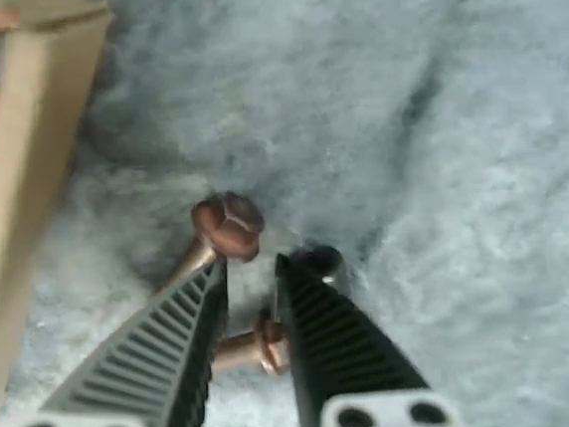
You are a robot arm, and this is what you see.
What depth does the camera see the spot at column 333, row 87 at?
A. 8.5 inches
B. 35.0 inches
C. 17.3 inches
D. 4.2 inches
D

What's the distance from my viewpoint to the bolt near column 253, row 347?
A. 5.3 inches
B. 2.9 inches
A

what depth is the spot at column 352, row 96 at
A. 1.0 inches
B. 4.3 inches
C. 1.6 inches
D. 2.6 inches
B

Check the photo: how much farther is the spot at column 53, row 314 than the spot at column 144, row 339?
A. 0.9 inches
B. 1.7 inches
B

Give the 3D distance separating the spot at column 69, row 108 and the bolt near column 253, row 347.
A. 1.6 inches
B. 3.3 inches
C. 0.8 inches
B

